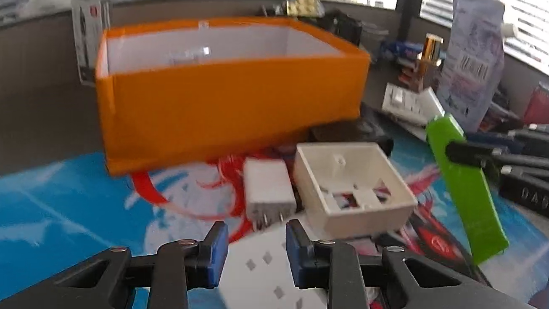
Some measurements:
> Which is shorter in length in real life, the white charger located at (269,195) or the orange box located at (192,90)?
The white charger.
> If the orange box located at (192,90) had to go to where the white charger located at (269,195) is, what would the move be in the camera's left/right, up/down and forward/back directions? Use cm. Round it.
Right by 6 centimetres, down by 9 centimetres and back by 1 centimetre.
